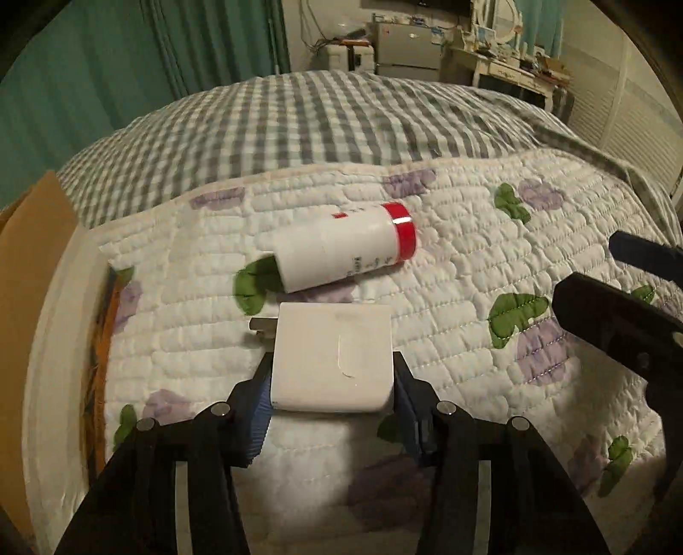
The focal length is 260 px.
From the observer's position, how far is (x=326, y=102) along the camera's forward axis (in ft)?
0.71

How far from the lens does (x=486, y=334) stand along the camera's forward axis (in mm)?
127

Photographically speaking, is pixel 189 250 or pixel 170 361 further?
pixel 189 250

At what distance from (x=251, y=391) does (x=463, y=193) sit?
18.8 centimetres

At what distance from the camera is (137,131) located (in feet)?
0.75

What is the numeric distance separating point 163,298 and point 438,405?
156 mm

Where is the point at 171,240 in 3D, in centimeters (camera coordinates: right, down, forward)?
(-11.1, -3.6, 15.5)

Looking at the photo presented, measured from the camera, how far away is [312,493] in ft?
0.30

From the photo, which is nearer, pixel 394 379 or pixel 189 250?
pixel 394 379

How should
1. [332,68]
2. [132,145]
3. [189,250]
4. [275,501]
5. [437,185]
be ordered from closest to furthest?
1. [275,501]
2. [189,250]
3. [437,185]
4. [132,145]
5. [332,68]

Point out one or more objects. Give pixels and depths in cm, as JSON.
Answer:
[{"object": "white plug-in charger", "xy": [335, 359], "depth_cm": 10.5}, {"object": "red cap", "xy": [405, 232], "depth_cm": 13.5}]

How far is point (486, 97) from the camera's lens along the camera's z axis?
0.874 feet

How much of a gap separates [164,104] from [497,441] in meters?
2.19

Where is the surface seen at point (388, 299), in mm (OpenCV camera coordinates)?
(32, 4, 144)

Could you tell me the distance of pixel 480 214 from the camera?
0.526ft

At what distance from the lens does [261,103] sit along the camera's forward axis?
21.7cm

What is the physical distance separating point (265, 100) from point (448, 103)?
21.2 centimetres

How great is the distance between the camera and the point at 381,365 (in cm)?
10.4
